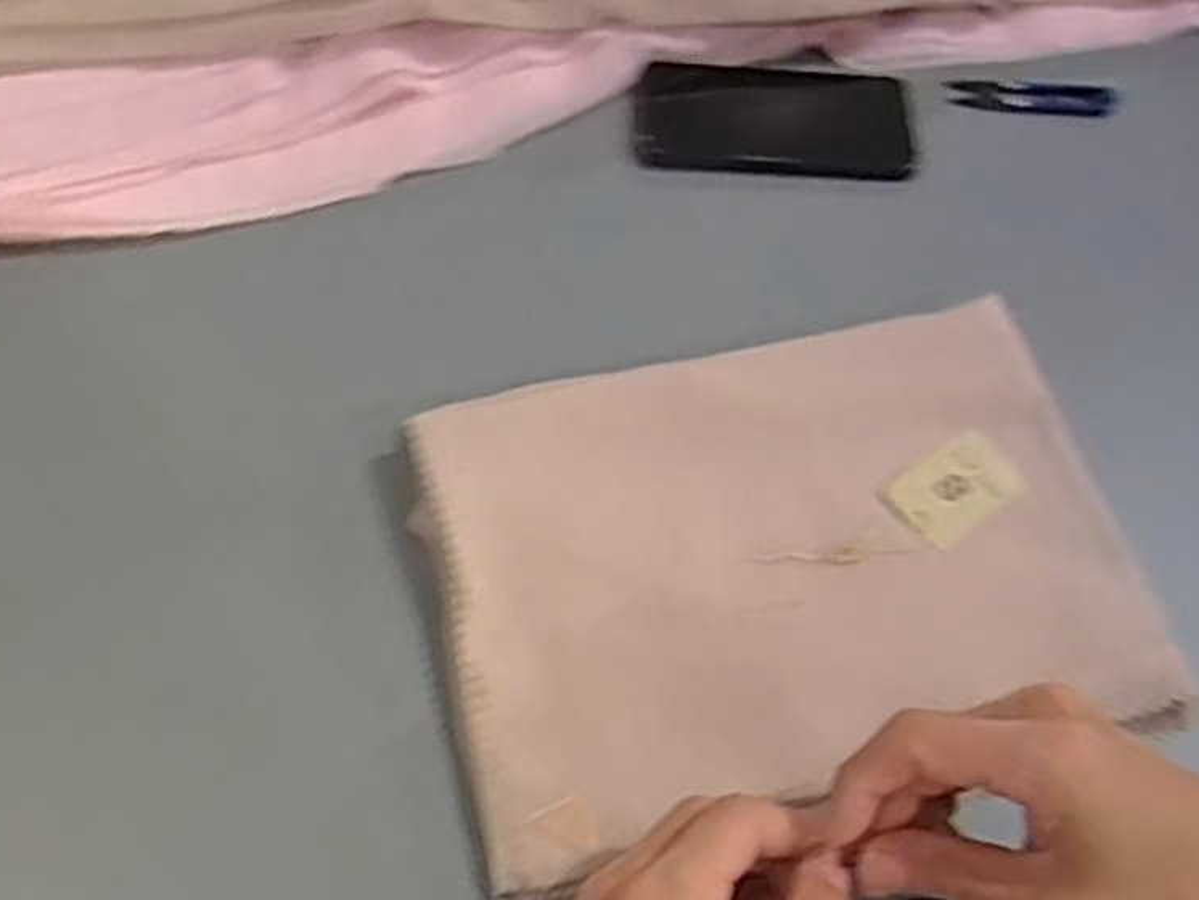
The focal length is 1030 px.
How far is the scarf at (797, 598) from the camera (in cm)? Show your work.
Edge pixels: (447, 678), (1103, 493)
Real span ≈ 31.1 cm
Apparent span = √((1103 - 447)² + (678 - 493)²) = 682 px
Depth = focal length · real span / apparent span = 1030 · 31.1 / 682 = 47.0 cm
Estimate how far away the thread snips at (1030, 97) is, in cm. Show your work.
Edge pixels: (948, 93), (1118, 103)
Real span ≈ 11.0 cm
Apparent span = √((1118 - 948)² + (103 - 93)²) = 170 px
Depth = focal length · real span / apparent span = 1030 · 11.0 / 170 = 66.6 cm
